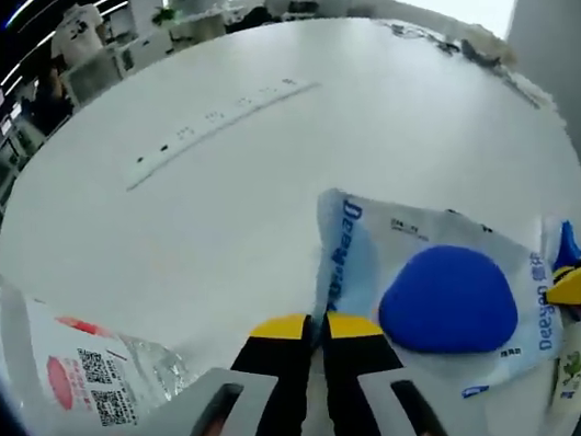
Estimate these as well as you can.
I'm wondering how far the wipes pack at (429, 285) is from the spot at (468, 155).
They're about 19.5 cm apart.
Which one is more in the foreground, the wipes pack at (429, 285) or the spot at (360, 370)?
The spot at (360, 370), I think.
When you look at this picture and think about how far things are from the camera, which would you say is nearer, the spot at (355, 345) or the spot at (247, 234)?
The spot at (355, 345), it seems.
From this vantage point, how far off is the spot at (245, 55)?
Roughly 42.1 cm.
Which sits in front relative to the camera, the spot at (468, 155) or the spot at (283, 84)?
The spot at (468, 155) is closest.
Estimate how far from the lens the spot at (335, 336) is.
Maybe 8.8 cm.
